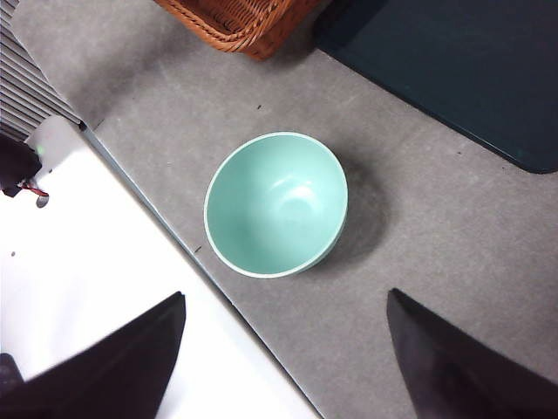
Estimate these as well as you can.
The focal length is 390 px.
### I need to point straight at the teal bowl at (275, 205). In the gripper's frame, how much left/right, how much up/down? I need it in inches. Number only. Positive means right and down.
[-0.4, 2.2]

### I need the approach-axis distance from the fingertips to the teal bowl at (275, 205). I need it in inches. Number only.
9.1

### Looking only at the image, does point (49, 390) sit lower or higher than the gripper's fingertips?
lower

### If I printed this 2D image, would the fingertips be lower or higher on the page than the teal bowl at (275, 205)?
lower

